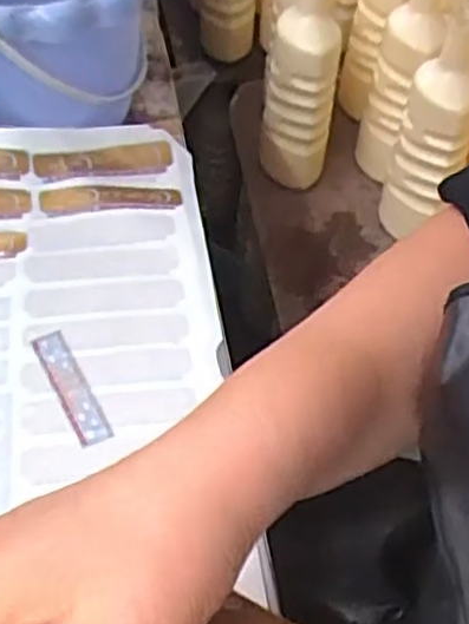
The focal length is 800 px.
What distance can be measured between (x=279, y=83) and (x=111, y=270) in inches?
19.39

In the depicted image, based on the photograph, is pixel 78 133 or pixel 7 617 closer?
pixel 7 617

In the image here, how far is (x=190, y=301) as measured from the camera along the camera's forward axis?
47.7 cm

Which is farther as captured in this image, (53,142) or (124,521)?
(53,142)

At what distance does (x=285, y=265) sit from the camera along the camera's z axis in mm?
910

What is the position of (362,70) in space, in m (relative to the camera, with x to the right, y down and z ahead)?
(0.160, -0.300, 1.070)

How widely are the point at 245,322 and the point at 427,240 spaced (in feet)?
2.702

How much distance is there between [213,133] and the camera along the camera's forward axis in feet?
4.179

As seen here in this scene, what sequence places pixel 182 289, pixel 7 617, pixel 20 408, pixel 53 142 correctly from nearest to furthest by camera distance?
pixel 7 617 → pixel 20 408 → pixel 182 289 → pixel 53 142

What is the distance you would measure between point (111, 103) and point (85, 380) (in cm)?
20.9

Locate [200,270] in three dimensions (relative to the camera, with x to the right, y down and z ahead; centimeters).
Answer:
(-2.1, -2.4, 49.5)

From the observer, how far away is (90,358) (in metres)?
0.444

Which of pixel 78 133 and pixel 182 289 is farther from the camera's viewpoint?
pixel 78 133

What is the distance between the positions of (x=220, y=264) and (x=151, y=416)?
685mm

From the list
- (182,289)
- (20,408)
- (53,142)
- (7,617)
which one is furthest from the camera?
(53,142)

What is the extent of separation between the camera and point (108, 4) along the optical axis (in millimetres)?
496

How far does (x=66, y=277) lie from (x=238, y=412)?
265mm

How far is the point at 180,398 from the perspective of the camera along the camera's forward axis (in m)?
0.436

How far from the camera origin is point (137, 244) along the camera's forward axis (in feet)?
1.687

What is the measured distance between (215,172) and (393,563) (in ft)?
3.315

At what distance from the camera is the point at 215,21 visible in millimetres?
1201

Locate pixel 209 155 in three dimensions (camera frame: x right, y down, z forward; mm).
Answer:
(-40, -241, 1306)

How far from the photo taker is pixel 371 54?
106.3 cm
